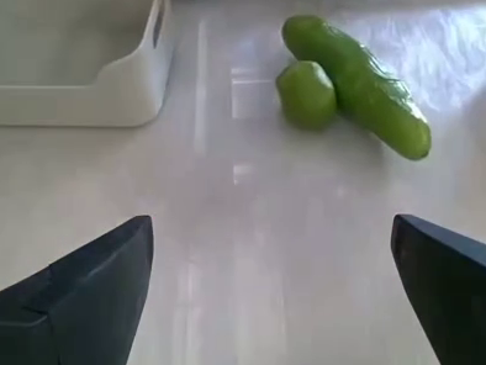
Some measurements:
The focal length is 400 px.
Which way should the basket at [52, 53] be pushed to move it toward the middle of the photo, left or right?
Right.

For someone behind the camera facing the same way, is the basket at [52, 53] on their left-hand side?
Yes.

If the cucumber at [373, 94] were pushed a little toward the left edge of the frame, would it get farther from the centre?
No.

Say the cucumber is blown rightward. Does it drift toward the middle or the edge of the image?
The edge.

